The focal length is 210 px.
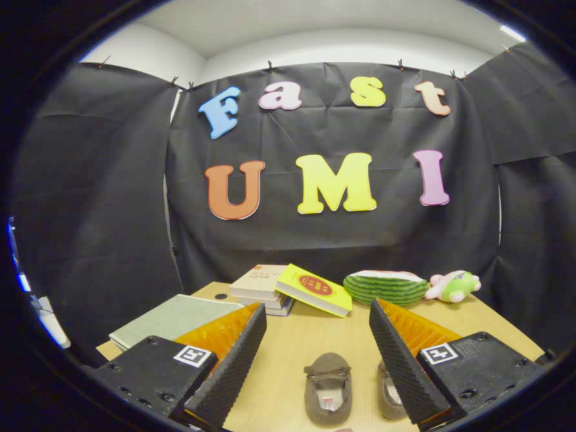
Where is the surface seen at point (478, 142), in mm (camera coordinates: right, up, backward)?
(951, 462, -685)

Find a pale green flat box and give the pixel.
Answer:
(174, 319)

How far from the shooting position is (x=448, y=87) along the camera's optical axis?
27.62 inches

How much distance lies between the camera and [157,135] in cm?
99.5

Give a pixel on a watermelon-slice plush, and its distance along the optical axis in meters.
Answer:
[385, 288], 0.586 meters

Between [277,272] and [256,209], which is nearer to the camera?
[277,272]

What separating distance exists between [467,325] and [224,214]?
42.78 inches

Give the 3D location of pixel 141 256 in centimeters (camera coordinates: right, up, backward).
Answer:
(-81.4, -23.5, -93.1)

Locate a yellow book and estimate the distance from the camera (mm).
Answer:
(315, 290), 624 mm

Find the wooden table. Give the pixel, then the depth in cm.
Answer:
(309,335), 48.3 cm

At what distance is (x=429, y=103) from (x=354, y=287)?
3.529ft

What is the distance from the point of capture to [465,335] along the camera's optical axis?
29.8 cm

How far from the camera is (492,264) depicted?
67.3cm

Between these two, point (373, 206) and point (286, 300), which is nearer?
point (286, 300)

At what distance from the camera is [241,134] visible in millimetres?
980

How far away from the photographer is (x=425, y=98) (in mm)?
756

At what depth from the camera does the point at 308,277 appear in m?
0.698

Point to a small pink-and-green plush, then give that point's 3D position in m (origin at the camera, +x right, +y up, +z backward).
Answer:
(454, 286), at (0.517, -0.254, -0.477)

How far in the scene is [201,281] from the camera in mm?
1071

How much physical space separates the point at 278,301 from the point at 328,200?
0.508 metres

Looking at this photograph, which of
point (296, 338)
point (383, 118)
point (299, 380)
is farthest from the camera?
point (383, 118)

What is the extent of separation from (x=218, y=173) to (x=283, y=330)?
85.1 cm
